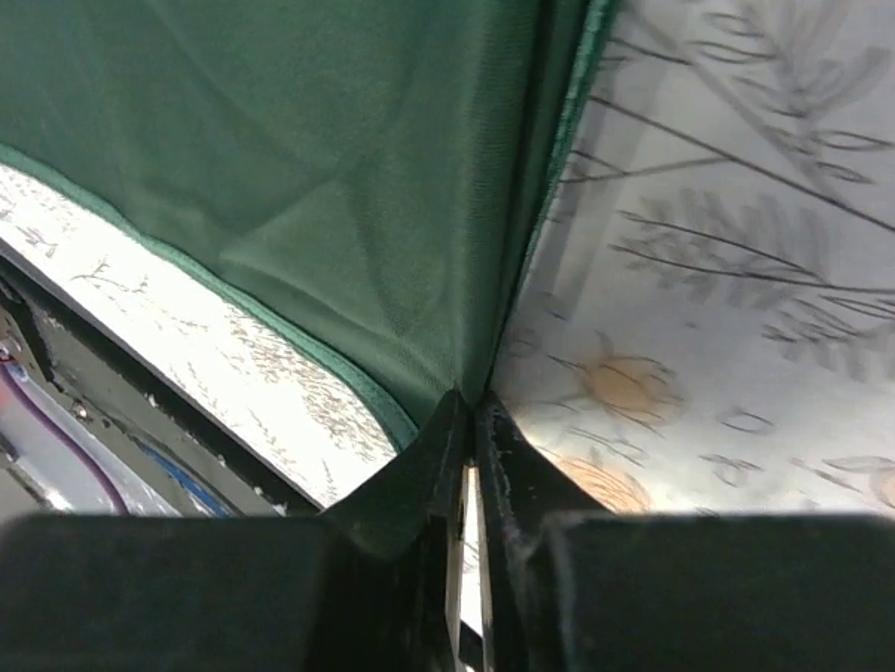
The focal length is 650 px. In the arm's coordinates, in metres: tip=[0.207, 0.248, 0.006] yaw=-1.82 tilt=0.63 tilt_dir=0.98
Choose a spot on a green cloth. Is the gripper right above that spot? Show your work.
Green cloth: at (301, 113)
Going straight down, the gripper lands at: (479, 393)
Gap right in the image: about -0.044 m
Gap up in the image: about 0.059 m
Image right, in the arm's axes = (cos(yaw), sin(yaw)) = (cos(-1.82), sin(-1.82)) = (-0.247, -0.969)
Image up, in the arm's axes = (-sin(yaw), cos(yaw)) = (0.969, -0.247)
Move = gap right * image right + gap up * image up = -0.044 * (-0.247, -0.969) + 0.059 * (0.969, -0.247) = (0.068, 0.028) m
Goal = tip + move = (0.207, 0.248) + (0.068, 0.028) = (0.275, 0.276) m
Distance to move = sqrt(0.068^2 + 0.028^2) = 0.074 m
Lined up (within 0.02 m)? 0.074 >= 0.02, so no
